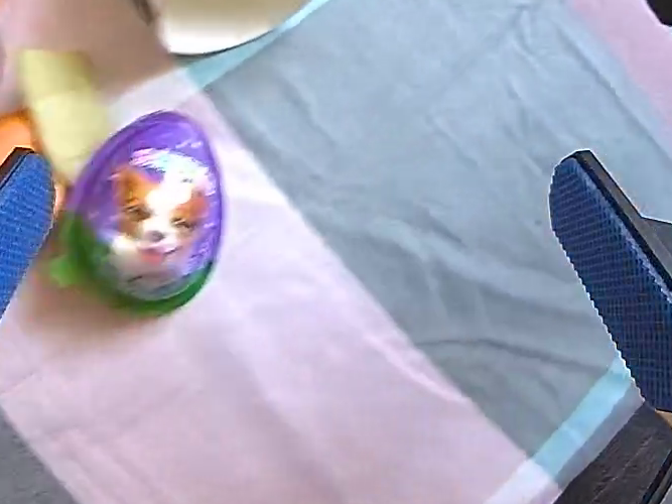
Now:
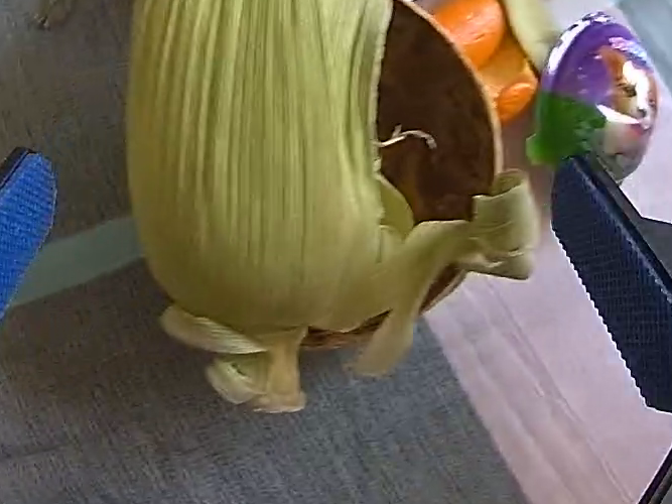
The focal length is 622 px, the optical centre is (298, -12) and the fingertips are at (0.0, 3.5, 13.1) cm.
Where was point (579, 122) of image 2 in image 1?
[94, 247]
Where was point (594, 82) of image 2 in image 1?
[104, 205]
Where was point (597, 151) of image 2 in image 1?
[113, 277]
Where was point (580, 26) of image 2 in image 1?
[123, 135]
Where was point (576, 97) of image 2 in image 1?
[90, 220]
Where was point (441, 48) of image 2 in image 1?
out of view
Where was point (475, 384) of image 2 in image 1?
[68, 476]
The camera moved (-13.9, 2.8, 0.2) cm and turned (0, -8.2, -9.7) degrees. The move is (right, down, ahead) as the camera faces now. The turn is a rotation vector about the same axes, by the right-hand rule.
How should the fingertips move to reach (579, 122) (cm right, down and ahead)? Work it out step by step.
Match in image 1: (94, 247)
Lens distortion: too large to triangulate
Depth by eye ≈ 17.7 cm
Right of the camera ≈ 8.8 cm
Down from the camera ≈ 4.2 cm
Offset = (right, down, depth) - fingertips = (8.8, 4.2, 17.7) - (0.0, 3.5, 13.1) = (8.8, 0.7, 4.6) cm
If I closed now, would that point be between the fingertips? no
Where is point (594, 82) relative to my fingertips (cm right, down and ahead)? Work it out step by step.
Match in image 1: (104, 205)
Lens distortion: too large to triangulate
Depth by eye ≈ 18.1 cm
Right of the camera ≈ 9.5 cm
Down from the camera ≈ 3.0 cm
Offset = (right, down, depth) - fingertips = (9.5, 3.0, 18.1) - (0.0, 3.5, 13.1) = (9.5, -0.5, 5.0) cm
If I closed now, would that point be between the fingertips? no
